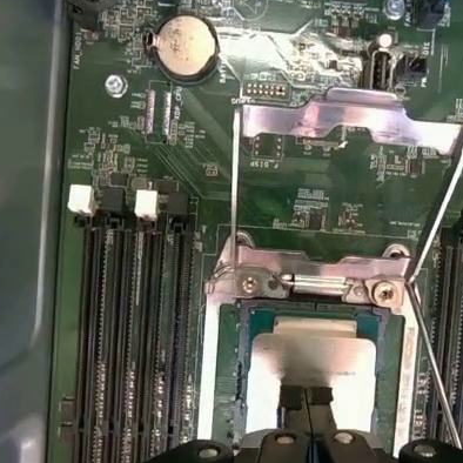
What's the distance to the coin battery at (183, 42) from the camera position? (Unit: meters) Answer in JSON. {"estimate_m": 0.156}
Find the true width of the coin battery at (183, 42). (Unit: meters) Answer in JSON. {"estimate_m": 0.023}
